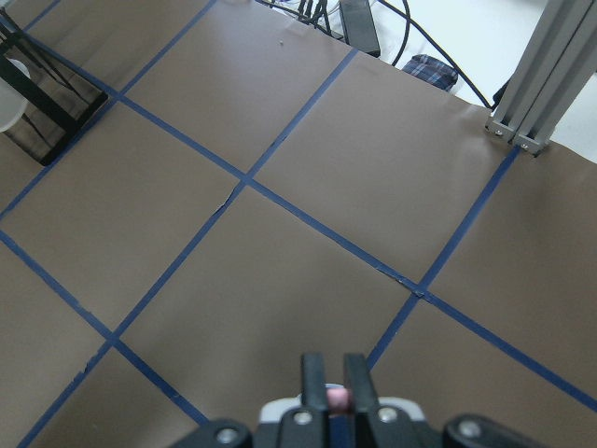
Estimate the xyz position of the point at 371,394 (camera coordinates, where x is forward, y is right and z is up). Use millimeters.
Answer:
(128, 20, -51)

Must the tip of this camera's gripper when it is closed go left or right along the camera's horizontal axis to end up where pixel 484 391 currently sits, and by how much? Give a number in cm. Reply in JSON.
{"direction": "right", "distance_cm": 16.4}

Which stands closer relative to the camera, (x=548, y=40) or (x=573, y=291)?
(x=548, y=40)

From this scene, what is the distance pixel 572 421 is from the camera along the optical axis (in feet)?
1.31

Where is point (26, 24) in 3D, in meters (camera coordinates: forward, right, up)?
(0.692, -0.449, 0.318)

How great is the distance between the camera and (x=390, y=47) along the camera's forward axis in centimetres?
64.8

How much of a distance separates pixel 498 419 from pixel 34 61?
741 millimetres

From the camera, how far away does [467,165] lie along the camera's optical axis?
0.51 meters

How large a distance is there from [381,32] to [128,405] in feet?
2.00

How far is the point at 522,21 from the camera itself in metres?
0.64

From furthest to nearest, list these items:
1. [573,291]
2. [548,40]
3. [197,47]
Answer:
1. [197,47]
2. [573,291]
3. [548,40]

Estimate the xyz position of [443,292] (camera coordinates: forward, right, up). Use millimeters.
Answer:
(457, 148, -76)

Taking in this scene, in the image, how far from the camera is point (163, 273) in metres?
0.50

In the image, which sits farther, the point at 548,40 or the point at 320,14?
the point at 320,14

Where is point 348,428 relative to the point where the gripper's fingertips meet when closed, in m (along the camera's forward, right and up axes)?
(-0.011, 0.005, -0.012)

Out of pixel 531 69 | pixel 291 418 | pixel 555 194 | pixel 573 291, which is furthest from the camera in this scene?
pixel 555 194

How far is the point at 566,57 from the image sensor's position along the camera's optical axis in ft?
1.23

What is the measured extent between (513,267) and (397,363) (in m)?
0.16

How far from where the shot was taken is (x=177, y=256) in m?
0.51

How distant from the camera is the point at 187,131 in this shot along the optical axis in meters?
0.57

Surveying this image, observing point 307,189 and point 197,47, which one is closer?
point 307,189

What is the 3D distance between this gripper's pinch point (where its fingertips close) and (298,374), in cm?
30.2

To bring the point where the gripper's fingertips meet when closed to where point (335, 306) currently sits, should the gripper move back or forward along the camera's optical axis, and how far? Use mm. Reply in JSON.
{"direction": "forward", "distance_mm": 306}

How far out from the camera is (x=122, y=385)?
463mm

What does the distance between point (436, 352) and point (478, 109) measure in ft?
0.97

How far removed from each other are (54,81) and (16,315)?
329mm

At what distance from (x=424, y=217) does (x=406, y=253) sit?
4.9cm
